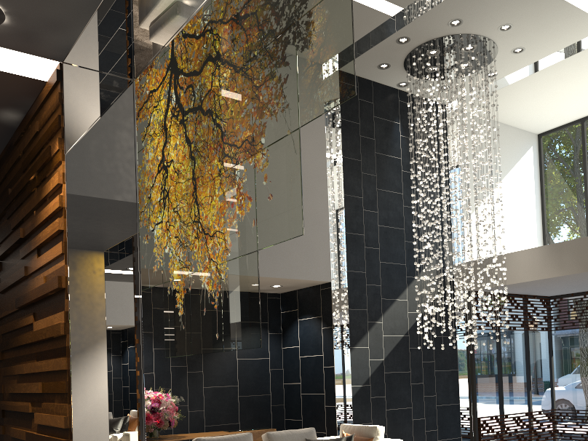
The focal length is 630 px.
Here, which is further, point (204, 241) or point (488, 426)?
point (488, 426)

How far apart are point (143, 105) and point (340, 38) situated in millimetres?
2506

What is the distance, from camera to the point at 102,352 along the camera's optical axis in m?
2.54

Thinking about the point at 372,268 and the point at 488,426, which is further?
the point at 488,426

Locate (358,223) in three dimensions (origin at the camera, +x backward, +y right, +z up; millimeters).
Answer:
(-9468, 951, -61)

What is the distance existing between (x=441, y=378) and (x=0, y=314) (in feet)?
25.5

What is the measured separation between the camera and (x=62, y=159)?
8.70ft

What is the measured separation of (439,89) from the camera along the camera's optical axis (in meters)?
8.98

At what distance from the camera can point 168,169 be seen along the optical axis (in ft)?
15.9

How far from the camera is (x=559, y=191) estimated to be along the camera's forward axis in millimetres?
12100

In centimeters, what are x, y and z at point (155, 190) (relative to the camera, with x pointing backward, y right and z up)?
(-502, -107, 22)

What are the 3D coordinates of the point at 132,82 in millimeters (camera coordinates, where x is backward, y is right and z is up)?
(-2920, -701, 582)

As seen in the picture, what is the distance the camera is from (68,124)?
106 inches

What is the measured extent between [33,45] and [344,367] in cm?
692

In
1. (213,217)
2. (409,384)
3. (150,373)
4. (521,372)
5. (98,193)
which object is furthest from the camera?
(521,372)

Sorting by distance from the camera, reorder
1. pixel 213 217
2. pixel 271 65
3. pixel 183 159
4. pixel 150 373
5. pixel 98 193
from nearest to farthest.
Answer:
pixel 98 193 < pixel 271 65 < pixel 213 217 < pixel 183 159 < pixel 150 373

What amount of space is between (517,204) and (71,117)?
10.5 meters

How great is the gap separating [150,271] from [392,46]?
5.67 meters

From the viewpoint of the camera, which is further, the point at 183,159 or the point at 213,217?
the point at 183,159

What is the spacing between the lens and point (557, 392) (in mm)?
11388

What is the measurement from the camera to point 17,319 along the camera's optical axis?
316 centimetres

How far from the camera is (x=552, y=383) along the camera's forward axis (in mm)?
11469

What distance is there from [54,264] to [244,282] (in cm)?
133
